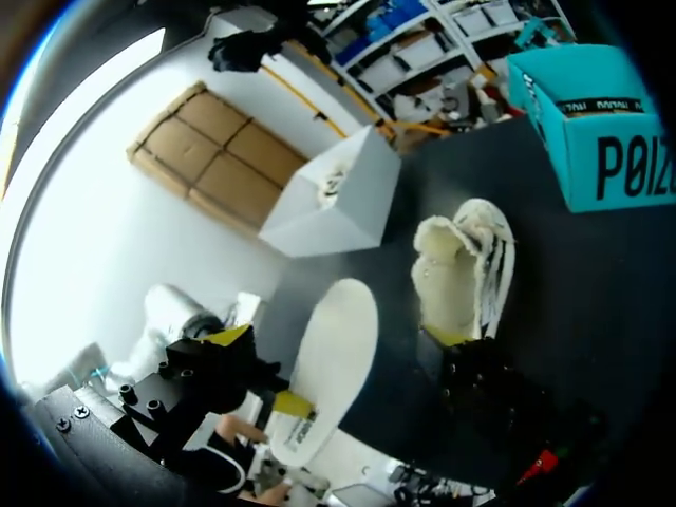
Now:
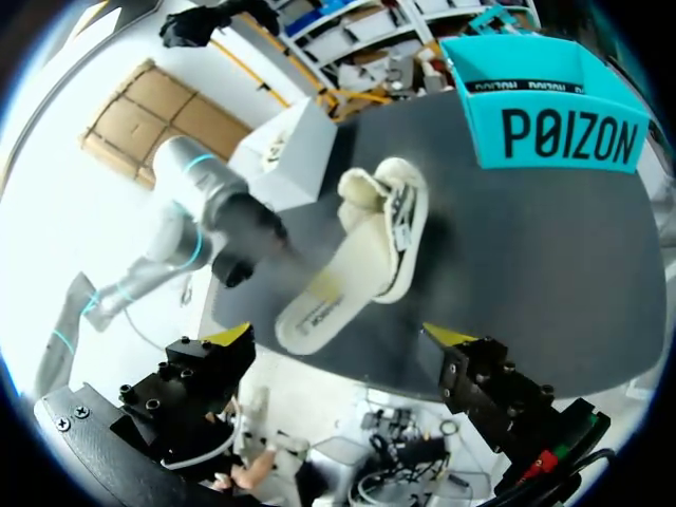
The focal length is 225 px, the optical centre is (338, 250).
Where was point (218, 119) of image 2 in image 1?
[273, 147]
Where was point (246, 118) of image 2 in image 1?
[302, 147]
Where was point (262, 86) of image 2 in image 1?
[318, 115]
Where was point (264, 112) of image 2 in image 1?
[320, 142]
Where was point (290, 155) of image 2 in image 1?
[350, 190]
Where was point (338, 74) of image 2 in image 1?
[394, 105]
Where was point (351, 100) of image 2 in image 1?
[408, 132]
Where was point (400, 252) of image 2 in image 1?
[483, 328]
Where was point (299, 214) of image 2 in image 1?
[361, 262]
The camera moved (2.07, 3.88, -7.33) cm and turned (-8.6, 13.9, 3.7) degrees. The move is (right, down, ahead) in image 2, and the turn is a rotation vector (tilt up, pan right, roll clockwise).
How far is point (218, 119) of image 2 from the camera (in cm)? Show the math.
In image 1: (273, 147)
Lens distortion: too large to triangulate
Estimated depth ~ 129.0 cm
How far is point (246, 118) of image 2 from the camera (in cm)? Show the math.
In image 1: (302, 147)
Lens distortion: too large to triangulate
Estimated depth ~ 154.6 cm
